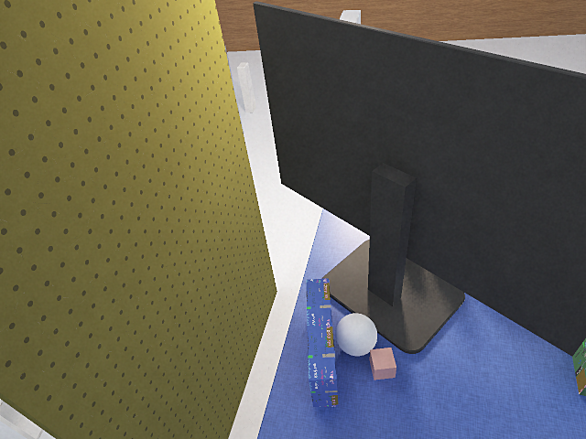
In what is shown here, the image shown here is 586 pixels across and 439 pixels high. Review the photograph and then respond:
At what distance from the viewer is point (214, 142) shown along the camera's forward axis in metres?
0.998

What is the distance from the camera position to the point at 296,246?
184.8 centimetres

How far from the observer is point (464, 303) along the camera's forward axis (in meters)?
0.722

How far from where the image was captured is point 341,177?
674 mm

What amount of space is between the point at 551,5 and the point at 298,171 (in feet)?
10.943

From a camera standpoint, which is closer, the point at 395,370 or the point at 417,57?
the point at 417,57

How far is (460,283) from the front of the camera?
0.599 meters

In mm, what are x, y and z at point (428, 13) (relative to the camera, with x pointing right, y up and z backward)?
(1053, 1609, -3202)

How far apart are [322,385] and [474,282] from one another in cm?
25.6

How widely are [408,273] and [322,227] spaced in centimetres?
21.5

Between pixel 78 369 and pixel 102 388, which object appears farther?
pixel 102 388

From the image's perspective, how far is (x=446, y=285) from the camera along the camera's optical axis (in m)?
0.741

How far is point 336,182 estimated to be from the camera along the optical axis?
690 mm

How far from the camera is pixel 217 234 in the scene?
41.86 inches

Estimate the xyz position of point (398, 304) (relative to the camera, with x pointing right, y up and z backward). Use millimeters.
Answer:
(186, -149, -723)

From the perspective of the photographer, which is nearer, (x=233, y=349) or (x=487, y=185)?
(x=487, y=185)

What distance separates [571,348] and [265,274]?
1.091 metres
